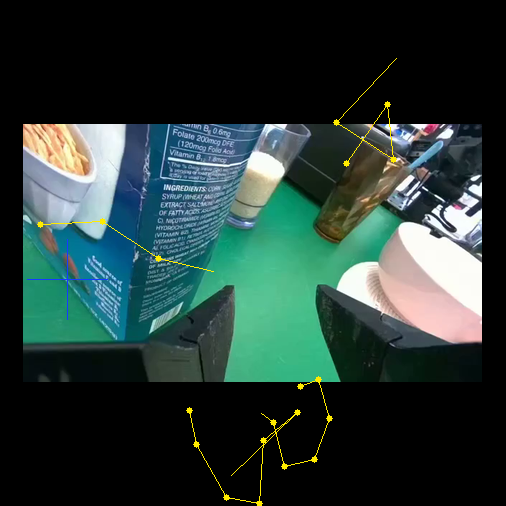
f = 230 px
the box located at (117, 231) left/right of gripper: left
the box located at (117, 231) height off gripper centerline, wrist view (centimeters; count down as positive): -2.7
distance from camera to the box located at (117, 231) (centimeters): 11.5
